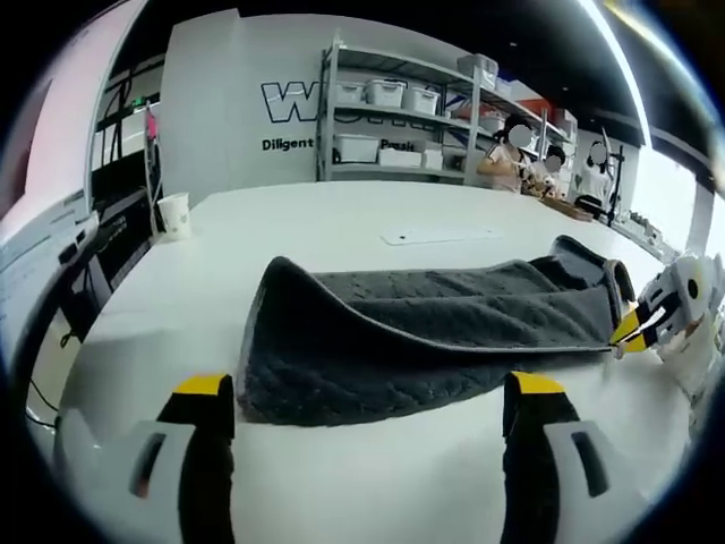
which is deeper the surface at (488, 426) or the surface at (537, 240)
=> The surface at (537, 240).
What depth does the camera see the surface at (264, 404) at, in mm?
=> About 124 mm.
in the picture how much farther away the surface at (471, 326) is than the surface at (333, 407)
(in mm)
=> About 61 mm.
What's the z-distance of the surface at (360, 66) from the camera, in mm?
=> About 1798 mm.
quick q: the surface at (207, 368) under 100 mm from the cam?
=> Nope.
